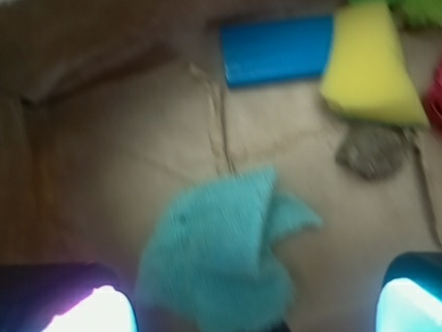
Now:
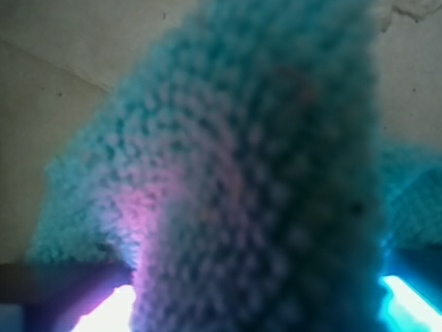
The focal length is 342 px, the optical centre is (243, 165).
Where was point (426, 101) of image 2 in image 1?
[287, 180]
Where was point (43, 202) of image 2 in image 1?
[150, 224]
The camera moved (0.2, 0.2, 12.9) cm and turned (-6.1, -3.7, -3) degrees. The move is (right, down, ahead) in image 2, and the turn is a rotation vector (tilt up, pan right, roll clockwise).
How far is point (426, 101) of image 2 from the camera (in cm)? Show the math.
Same point in image 1: (287, 180)
Lens distortion: small
Without the rotation = (287, 180) rotated by (6.1, 3.7, 3) degrees = (310, 146)
Shift in x = 310 - 426 = -116 px
Pixels from centre = 310 - 243 = 67 px
Depth = (focal length · move right - pixels from centre · move ahead) / shift = (342 · 0.2 - 67 · 12.9) / (-116) = (68.4 - 864.3) / (-116) = -795.9 / (-116) = 6.9 cm
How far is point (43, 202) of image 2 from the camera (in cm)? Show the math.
Same point in image 1: (150, 224)
Lens distortion: too large to triangulate
Depth by eye ≈ 7.3 cm
